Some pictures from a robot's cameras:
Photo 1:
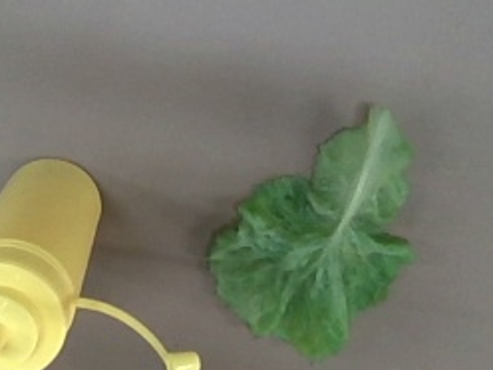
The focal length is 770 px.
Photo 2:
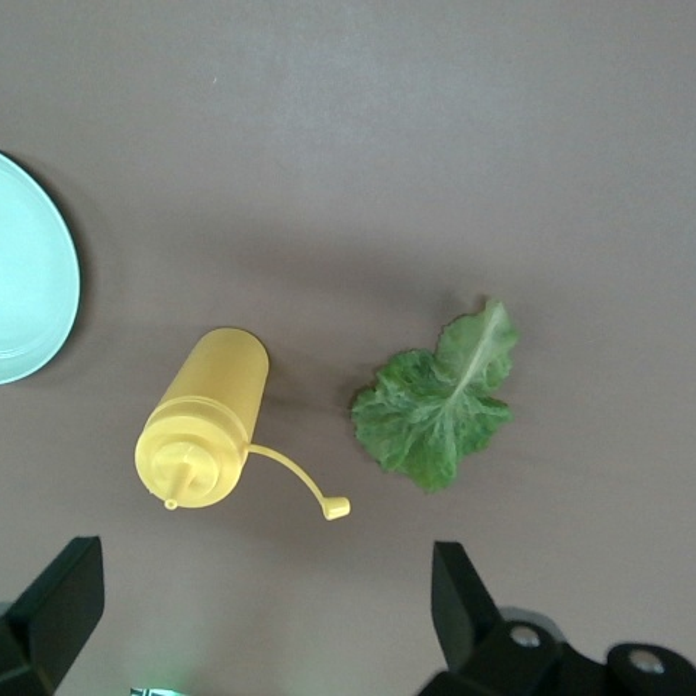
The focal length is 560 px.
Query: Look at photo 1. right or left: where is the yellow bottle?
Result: Left
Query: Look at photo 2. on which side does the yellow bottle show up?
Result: Left
